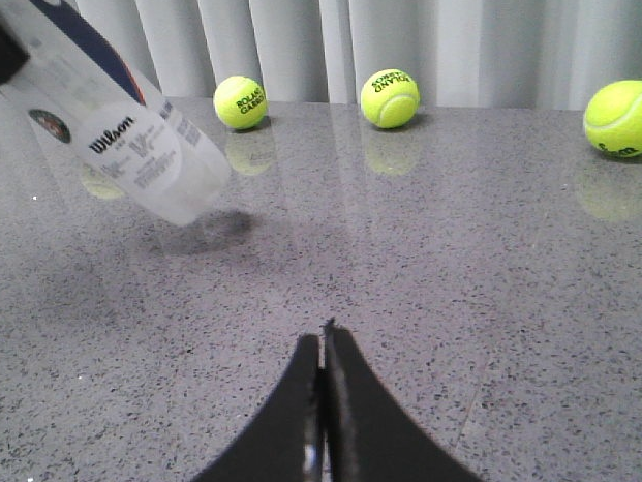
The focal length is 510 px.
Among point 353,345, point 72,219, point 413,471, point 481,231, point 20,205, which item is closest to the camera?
point 413,471

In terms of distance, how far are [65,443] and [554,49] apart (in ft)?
1.990

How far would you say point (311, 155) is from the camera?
1.846 ft

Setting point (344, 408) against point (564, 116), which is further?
point (564, 116)

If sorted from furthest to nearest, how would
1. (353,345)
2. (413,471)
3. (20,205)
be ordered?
1. (20,205)
2. (353,345)
3. (413,471)

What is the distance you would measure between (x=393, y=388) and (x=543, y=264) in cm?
14.7

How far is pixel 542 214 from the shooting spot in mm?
396

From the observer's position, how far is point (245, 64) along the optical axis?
790 millimetres

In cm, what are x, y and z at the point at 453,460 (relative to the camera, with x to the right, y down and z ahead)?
(1.7, 2.9, 6.8)

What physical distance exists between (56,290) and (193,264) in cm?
10.4

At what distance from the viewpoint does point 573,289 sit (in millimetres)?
319

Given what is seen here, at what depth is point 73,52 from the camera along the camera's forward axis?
0.307 m

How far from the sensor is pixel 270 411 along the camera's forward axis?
3.21 inches

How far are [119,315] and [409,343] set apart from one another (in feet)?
0.653

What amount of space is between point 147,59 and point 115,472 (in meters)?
0.814

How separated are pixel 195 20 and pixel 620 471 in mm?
807

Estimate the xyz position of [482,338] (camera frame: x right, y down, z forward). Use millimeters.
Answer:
(91, 55, 292)

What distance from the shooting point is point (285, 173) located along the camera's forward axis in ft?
1.739

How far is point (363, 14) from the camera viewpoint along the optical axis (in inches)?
25.38

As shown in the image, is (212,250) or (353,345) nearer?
(353,345)

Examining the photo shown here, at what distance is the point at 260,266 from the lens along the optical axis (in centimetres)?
38.5

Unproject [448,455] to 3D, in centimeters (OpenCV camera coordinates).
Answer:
(1.7, 2.9, 6.9)
